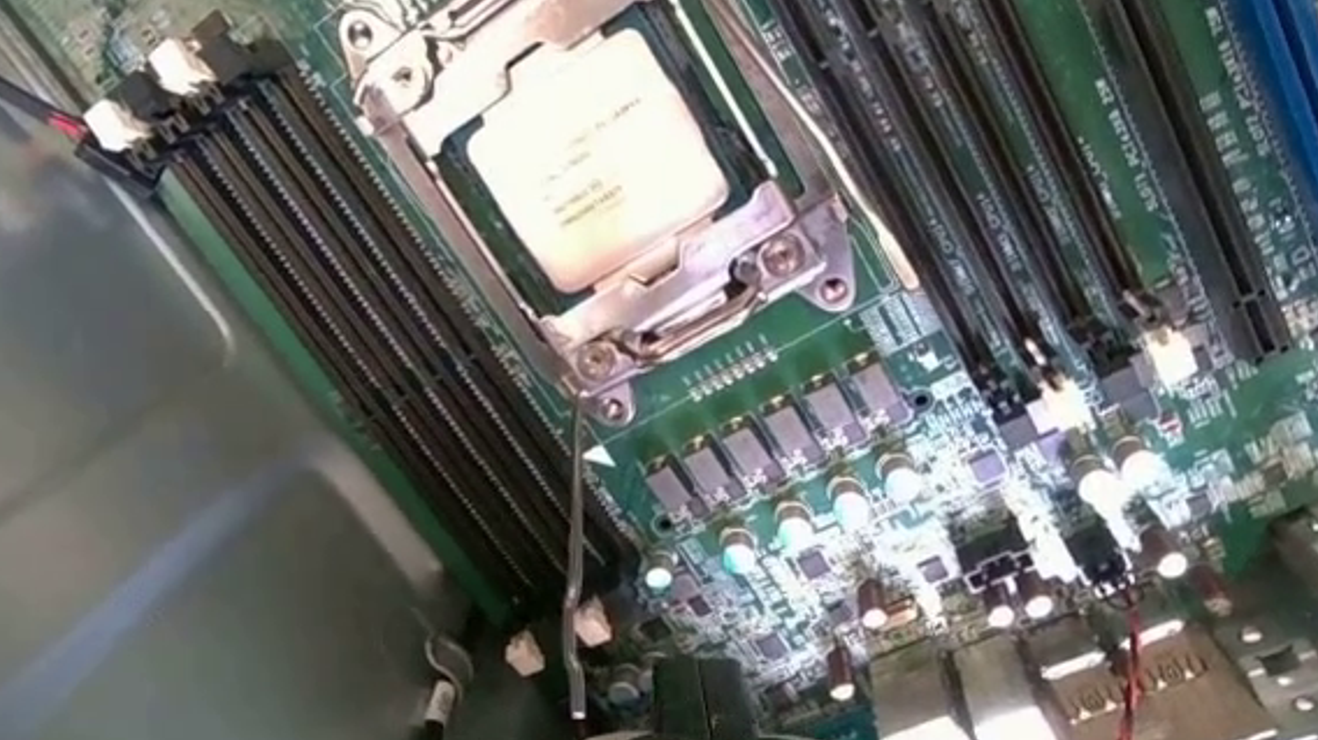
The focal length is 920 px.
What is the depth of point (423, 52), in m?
0.181
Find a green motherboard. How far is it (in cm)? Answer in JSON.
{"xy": [1084, 84], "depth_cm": 17.2}
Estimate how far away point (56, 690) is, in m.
0.141
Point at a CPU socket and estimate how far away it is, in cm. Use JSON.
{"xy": [590, 121], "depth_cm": 18.0}
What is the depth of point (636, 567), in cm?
22.6
